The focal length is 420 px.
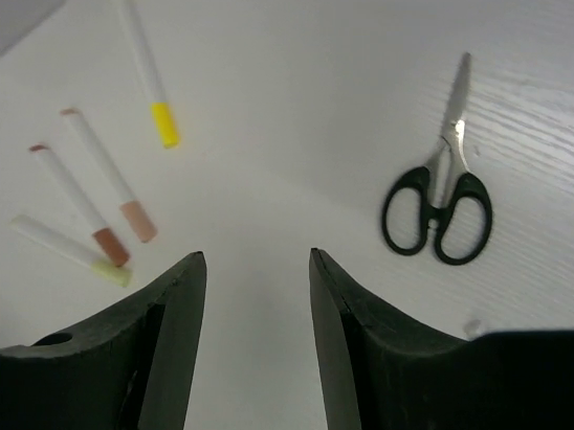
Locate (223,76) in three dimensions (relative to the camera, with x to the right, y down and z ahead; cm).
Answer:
(-4.2, -9.2, 27.2)

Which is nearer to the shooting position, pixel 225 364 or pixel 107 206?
pixel 225 364

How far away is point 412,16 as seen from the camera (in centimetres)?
23.5

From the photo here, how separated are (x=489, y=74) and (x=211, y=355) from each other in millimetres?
244

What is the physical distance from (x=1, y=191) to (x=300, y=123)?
0.876 ft

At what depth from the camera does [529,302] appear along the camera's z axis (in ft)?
0.73

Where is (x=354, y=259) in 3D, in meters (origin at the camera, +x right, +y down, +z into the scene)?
(0.040, 0.027, 0.251)

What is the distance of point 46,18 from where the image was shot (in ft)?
1.04

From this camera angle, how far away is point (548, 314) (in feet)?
0.73

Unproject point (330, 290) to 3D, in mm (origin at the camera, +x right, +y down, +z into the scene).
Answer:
(11, 19, 104)

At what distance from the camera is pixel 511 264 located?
0.23 m

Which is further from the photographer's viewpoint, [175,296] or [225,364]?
[225,364]

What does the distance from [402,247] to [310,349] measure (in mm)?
87

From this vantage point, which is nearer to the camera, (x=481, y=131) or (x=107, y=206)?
(x=481, y=131)

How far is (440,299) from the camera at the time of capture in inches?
9.36

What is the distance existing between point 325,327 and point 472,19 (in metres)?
0.20

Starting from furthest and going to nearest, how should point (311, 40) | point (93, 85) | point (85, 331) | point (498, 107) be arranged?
point (93, 85) → point (311, 40) → point (498, 107) → point (85, 331)

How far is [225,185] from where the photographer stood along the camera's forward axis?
0.904 ft

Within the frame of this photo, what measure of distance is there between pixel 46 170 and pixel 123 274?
10.7cm

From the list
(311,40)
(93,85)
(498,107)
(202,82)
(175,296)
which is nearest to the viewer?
(175,296)

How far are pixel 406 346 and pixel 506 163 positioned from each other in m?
0.19

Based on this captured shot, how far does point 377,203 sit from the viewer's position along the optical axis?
0.25m

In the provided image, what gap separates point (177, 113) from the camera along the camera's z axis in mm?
284
